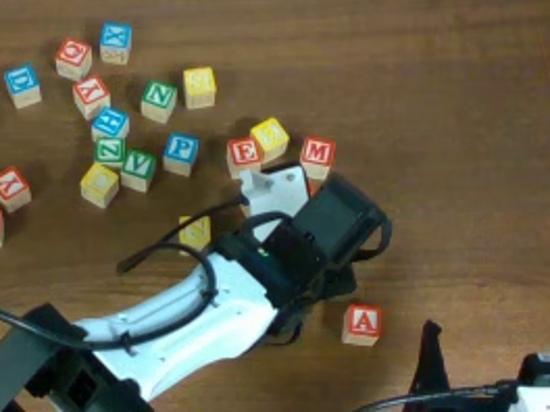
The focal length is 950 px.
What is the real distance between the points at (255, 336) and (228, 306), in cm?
4.6
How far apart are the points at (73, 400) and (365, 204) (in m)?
0.291
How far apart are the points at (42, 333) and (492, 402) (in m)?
0.370
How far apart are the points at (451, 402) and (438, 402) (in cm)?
0.9
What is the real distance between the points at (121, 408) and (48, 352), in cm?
5.1
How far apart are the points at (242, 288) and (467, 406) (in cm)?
20.2
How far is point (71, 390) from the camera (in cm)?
55.6
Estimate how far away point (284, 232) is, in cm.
73.9
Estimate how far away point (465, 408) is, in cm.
70.5
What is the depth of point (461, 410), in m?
0.704
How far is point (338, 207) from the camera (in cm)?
72.2
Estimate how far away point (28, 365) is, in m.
0.528
